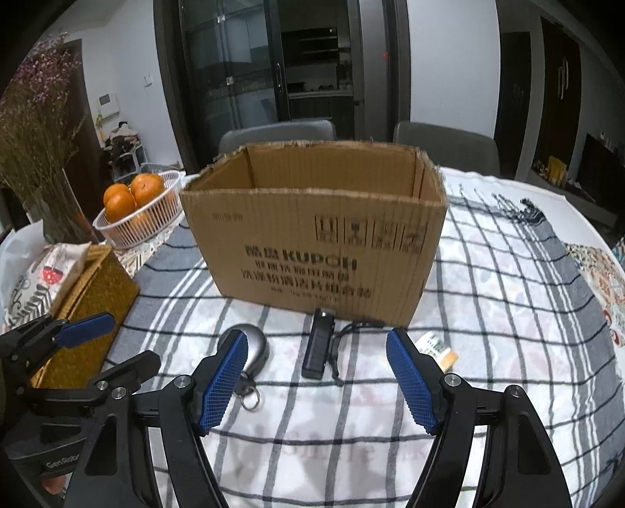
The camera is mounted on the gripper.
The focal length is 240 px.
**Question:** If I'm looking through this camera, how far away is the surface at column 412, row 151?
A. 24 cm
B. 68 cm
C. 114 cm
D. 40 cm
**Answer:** A. 24 cm

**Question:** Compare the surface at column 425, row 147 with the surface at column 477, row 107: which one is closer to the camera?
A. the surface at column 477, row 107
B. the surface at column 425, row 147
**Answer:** B. the surface at column 425, row 147

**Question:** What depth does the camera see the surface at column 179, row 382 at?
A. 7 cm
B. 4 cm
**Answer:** A. 7 cm

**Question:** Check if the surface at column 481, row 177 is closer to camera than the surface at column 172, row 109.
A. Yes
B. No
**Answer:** A. Yes

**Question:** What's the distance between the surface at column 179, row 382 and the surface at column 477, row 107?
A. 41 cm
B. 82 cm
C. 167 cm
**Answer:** C. 167 cm

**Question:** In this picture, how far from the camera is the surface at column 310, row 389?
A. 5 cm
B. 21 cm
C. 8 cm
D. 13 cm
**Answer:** B. 21 cm

